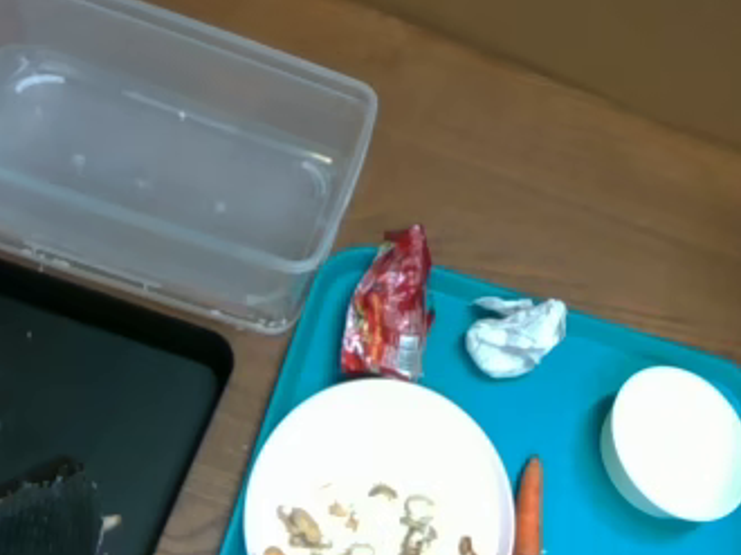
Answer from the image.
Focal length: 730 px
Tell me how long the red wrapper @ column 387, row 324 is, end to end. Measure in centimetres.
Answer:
11.6 cm or so.
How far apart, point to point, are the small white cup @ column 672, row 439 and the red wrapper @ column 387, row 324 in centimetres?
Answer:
Roughly 23.9 cm in a straight line.
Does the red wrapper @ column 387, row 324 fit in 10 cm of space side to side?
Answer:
yes
